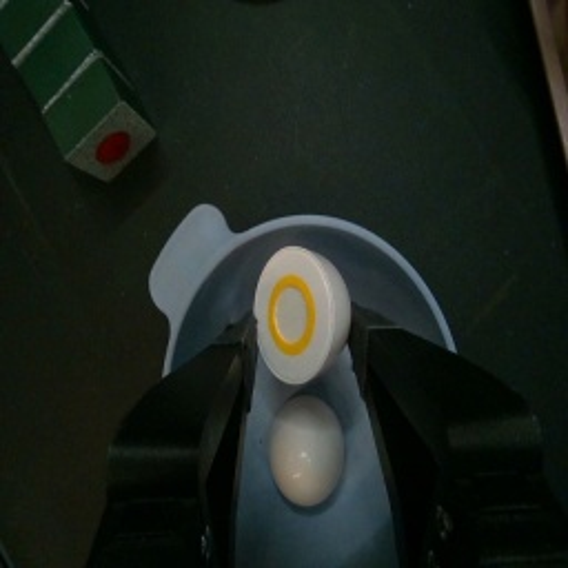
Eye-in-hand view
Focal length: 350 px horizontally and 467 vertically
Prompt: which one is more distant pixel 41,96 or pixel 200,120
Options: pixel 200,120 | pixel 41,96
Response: pixel 200,120

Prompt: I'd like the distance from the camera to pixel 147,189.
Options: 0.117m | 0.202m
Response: 0.202m

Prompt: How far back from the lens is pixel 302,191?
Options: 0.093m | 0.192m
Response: 0.192m

